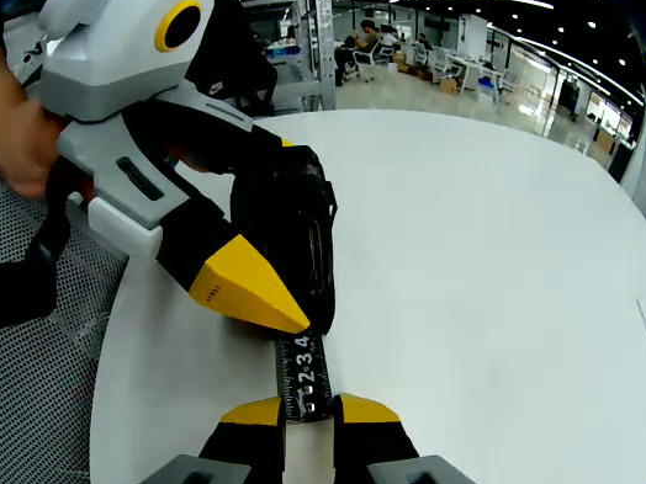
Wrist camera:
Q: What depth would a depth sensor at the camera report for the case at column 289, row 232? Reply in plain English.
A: 12.1 centimetres from the camera.
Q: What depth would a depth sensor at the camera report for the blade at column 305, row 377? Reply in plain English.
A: 10.6 centimetres from the camera.
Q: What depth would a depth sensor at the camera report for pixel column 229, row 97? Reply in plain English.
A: 87.3 centimetres from the camera.
